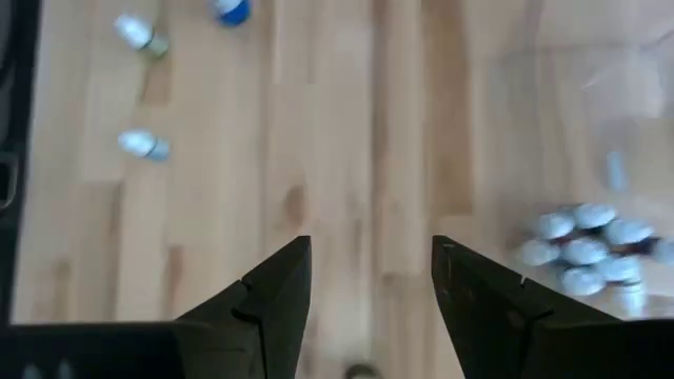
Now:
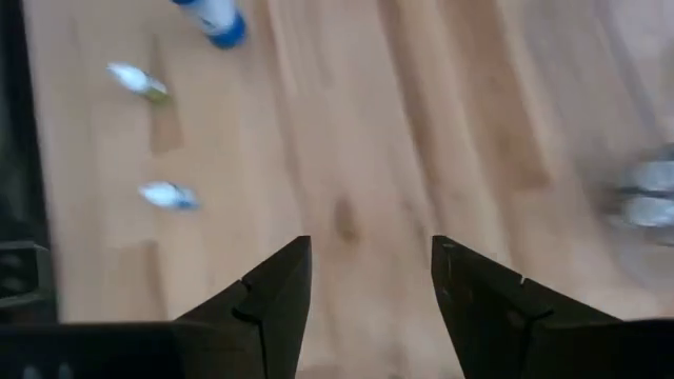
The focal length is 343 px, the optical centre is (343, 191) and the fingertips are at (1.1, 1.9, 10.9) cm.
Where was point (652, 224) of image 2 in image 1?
[536, 264]
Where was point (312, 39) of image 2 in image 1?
[306, 38]
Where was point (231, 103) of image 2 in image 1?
[221, 77]
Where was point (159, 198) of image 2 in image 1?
[134, 145]
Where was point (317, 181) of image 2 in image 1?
[280, 164]
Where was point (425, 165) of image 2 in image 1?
[375, 173]
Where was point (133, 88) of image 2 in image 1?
[133, 42]
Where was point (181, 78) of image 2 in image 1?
[182, 43]
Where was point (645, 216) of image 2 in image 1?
[537, 256]
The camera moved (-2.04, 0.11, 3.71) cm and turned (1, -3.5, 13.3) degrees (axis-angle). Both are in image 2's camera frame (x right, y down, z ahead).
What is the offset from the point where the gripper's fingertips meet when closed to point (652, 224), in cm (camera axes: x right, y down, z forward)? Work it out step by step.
Match in image 1: (536, 264)
Lens distortion: small
Corrected for the turn = (536, 264) rotated by (-1, 3.5, -13.3) degrees = (578, 222)
Shift in x = 578 − 652 = -74 px
Pixels from centre = 578 − 343 = 235 px
Depth = (focal length × move right − pixels from centre × move ahead) / shift = (343 × (-2.04) − 235 × 3.71) / (-74) = (-699.72 − 871.85) / (-74) = -1571.57 / (-74) = 21.2 cm
Right of the camera ≈ 19.3 cm
Down from the camera ≈ 2.1 cm
From the fingertips = (right, down, depth) − fingertips = (19.3, 2.1, 21.2) − (1.1, 1.9, 10.9) = (18.2, 0.2, 10.3) cm
Would closing now pinch that exact spot? no
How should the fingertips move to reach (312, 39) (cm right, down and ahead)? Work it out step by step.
Match in image 1: (306, 38)
Lens distortion: small
Corrected for the turn = (306, 38) rotated by (-1, 3.5, -13.3) degrees = (294, 56)
Shift in x = 294 − 312 = -18 px
Pixels from centre = 294 − 343 = -49 px
Depth = (focal length × move right − pixels from centre × move ahead) / shift = (343 × (-2.04) − (-49) × 3.71) / (-18) = (-699.72 − (-181.79)) / (-18) = -517.93 / (-18) = 28.8 cm
Right of the camera = (x − centre x) × depth / focal length = (312 − 343) × 28.8 / 343 = -2.6 cm
Down from the camera = (y − centre y) × depth / focal length = (39 − 191) × 28.8 / 343 = -12.8 cm
From the fingertips = (right, down, depth) − fingertips = (-2.6, -12.8, 28.8) − (1.1, 1.9, 10.9) = (-3.7, -14.7, 17.9) cm
Would closing now pinch that exact spot? no
